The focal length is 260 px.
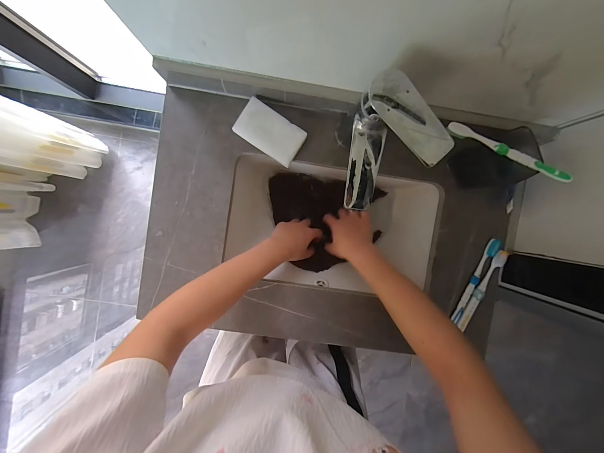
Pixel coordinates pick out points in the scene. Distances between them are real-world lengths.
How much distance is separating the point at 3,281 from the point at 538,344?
250.5 cm

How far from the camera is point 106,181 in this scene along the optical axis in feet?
3.926

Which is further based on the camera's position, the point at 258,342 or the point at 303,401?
the point at 258,342

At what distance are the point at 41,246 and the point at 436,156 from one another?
63.42 inches

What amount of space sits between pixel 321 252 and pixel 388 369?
1094 millimetres

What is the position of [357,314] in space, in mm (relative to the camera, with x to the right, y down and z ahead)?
(94, 149, 449)

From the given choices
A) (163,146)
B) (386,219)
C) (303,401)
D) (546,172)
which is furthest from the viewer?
(386,219)

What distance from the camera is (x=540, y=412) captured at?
1.323 meters

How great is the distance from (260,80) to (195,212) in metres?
0.225

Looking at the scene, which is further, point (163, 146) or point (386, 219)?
point (386, 219)

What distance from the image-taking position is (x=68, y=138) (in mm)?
952

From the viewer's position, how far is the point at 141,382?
0.725 feet

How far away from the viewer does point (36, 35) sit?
0.780m

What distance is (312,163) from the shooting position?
442 millimetres

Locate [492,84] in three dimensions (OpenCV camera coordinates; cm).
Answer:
(22.8, -17.0, 31.6)

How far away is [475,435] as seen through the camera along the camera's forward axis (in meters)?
0.237

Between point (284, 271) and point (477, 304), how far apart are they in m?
0.333

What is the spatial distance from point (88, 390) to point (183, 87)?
1.340ft

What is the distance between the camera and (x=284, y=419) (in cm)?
23.5

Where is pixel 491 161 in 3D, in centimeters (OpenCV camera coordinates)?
(30.7, -10.5, 42.9)

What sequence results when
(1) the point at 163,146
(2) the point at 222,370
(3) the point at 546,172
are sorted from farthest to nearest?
(2) the point at 222,370, (1) the point at 163,146, (3) the point at 546,172

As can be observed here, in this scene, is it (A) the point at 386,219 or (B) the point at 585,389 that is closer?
(A) the point at 386,219

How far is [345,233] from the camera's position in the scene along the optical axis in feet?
1.567
